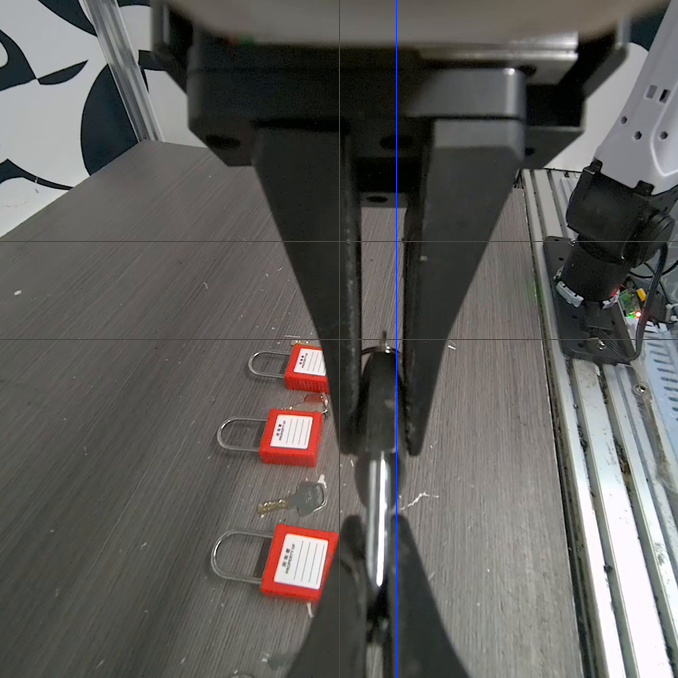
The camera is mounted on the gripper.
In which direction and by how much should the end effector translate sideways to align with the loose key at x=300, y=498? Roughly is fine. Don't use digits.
Left: five centimetres.
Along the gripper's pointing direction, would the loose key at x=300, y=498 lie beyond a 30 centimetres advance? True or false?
False.
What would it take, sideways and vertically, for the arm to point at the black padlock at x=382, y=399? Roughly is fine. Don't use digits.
Right: zero centimetres, up: three centimetres.
